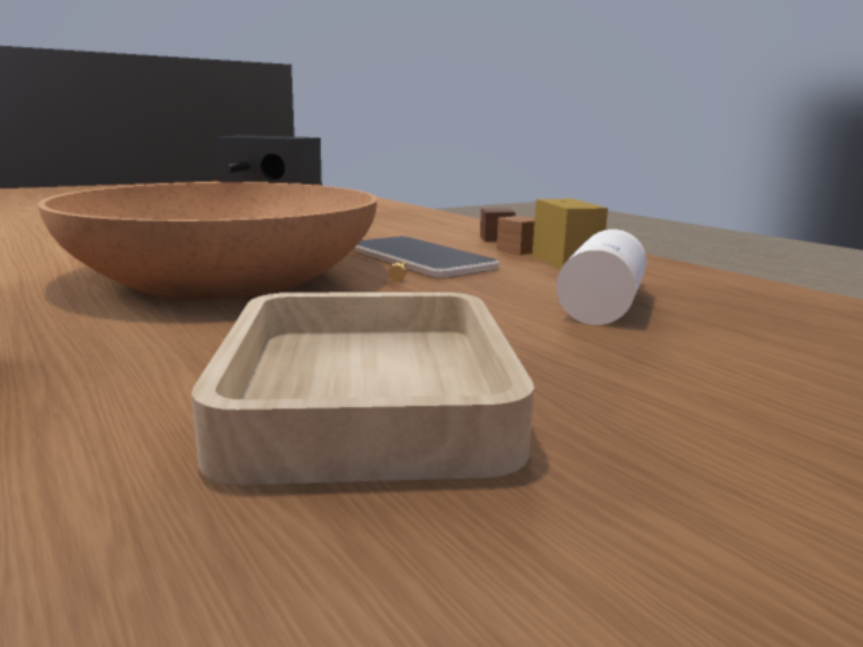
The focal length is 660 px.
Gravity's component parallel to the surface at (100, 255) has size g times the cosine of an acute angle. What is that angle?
approx. 34 deg
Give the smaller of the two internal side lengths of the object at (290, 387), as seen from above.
approx. 0.11 m
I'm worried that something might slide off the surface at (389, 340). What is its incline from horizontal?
approx. 0 deg
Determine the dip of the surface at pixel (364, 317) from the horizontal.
approx. 90 deg
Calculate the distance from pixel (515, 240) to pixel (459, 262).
approx. 0.10 m
